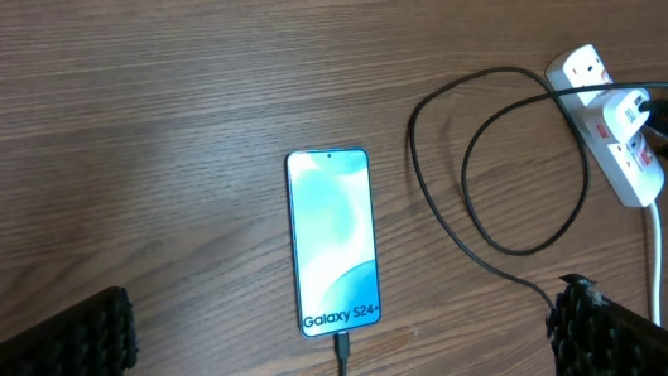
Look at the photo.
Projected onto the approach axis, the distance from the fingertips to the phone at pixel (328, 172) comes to 249 millimeters.
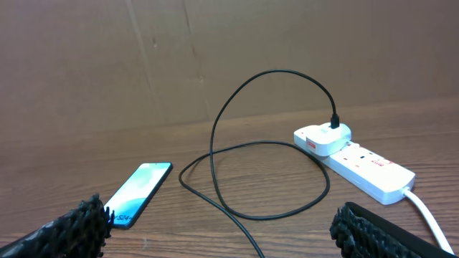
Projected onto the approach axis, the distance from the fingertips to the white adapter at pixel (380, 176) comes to 183 millimeters.
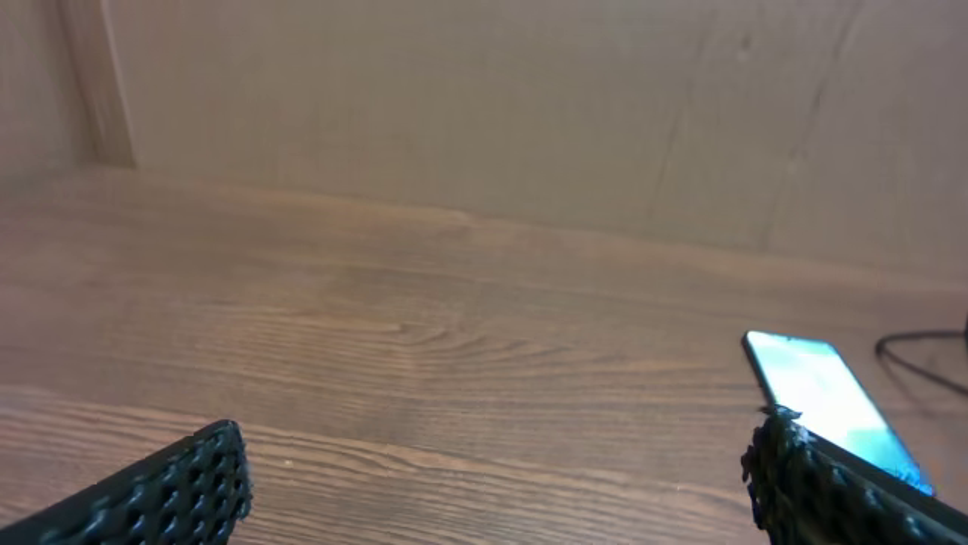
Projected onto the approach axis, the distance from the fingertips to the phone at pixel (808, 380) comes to 235 millimeters.
